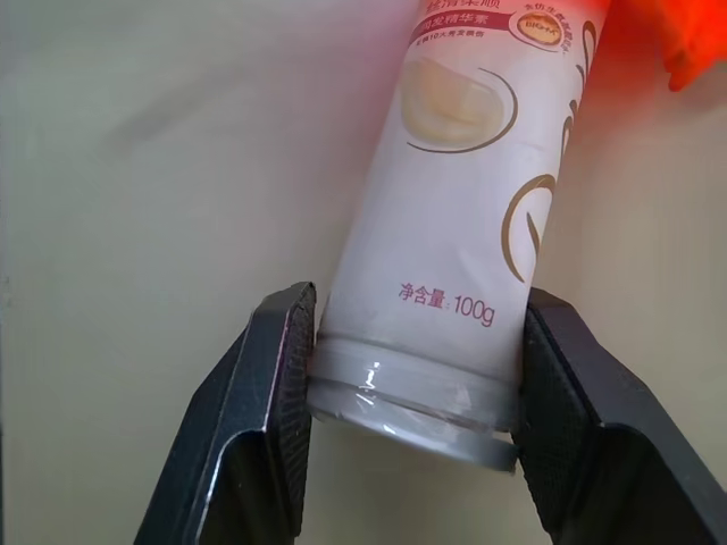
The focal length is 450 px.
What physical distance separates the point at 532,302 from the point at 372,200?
37mm

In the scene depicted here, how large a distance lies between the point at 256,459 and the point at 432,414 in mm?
28

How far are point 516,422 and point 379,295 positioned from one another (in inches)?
1.26

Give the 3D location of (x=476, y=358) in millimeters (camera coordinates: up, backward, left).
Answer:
(-14, -74, -20)

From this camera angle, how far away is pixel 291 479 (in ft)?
0.219

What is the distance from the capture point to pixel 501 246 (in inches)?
3.16

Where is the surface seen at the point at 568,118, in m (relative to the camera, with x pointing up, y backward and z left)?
(0.033, -0.096, -0.045)

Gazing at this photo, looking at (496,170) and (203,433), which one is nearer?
(203,433)

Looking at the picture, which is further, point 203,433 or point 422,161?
point 422,161

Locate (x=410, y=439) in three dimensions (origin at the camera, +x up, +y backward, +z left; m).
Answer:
(-0.026, -0.070, -0.008)

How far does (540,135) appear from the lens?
0.291 ft

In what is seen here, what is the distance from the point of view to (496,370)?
7.5 cm

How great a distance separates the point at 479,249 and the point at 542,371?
2.3 cm

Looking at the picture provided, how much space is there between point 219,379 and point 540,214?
0.215 ft

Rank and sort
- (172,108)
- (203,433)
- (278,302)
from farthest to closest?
(172,108), (278,302), (203,433)

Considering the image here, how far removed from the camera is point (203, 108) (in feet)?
0.513

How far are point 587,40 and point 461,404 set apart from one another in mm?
86

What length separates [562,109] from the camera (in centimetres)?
9.4

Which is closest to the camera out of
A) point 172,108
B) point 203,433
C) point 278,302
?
point 203,433

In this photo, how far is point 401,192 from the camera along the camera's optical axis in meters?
0.088

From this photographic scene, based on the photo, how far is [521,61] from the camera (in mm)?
91

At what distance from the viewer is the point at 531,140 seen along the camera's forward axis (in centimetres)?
8.8

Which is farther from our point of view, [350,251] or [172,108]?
[172,108]
